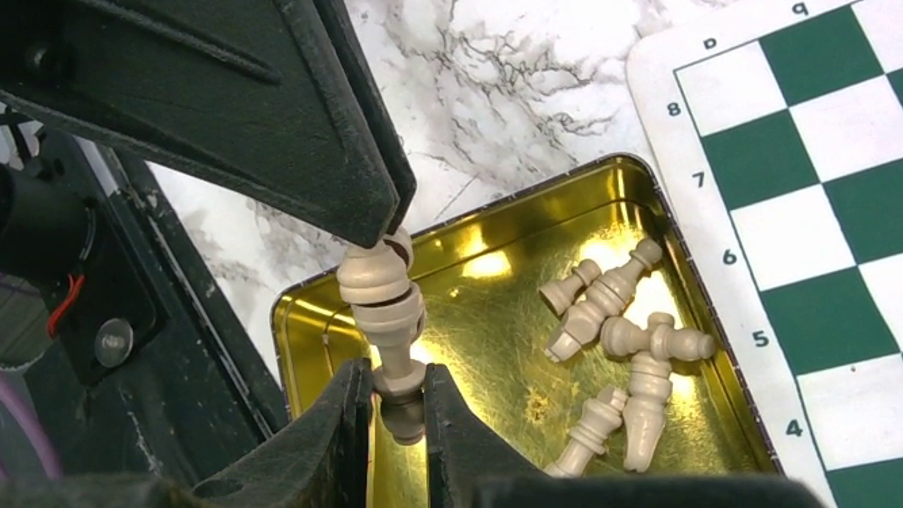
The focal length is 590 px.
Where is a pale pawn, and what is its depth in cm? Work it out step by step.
Location: (611, 290)
Edges: (547, 355), (658, 245)
Size in the image = sqrt((658 - 547)^2 + (355 - 245)^2) = 156 px
Real size ≈ 6.5 cm
Depth = focal length * real size / size in the image = 590 * 6.5 / 156 = 24.6 cm
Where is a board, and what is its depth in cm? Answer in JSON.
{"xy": [814, 94], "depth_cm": 25.0}
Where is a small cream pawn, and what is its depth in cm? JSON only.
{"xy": [599, 421], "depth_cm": 23.7}
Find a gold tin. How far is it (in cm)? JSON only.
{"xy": [584, 216], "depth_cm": 26.9}
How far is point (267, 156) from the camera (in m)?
0.12
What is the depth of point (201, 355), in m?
0.34
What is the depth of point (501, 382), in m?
0.27
